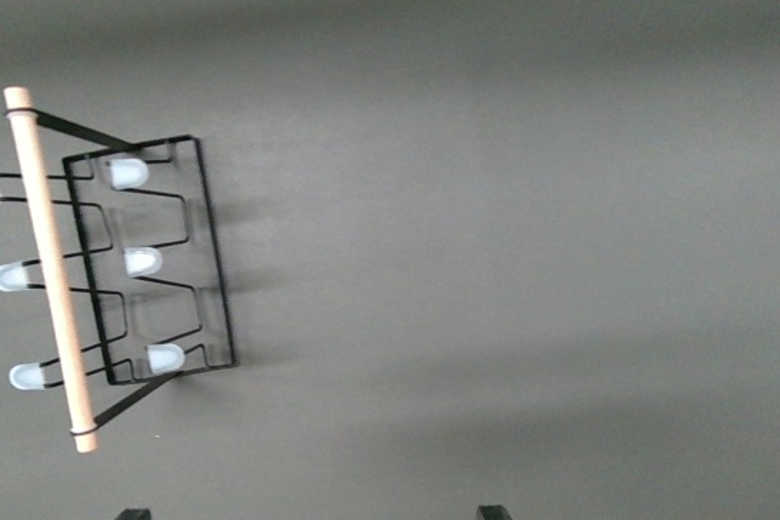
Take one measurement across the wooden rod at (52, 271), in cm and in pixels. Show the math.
Real size ≈ 24.3 cm
Edges: (15, 87), (89, 450)
Size in pixels = √((89 − 15)² + (450 − 87)²) = 370 px
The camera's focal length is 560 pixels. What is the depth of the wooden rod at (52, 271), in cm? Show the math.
Depth = focal length × real size ÷ size in pixels = 560 × 24.3 ÷ 370 = 36.8 cm
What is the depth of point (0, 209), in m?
0.54
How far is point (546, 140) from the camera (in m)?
0.51
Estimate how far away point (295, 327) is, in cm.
54.7
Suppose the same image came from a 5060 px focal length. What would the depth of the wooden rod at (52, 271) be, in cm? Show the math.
Depth = focal length × real size ÷ size in pixels = 5060 × 24.3 ÷ 370 = 332.3 cm
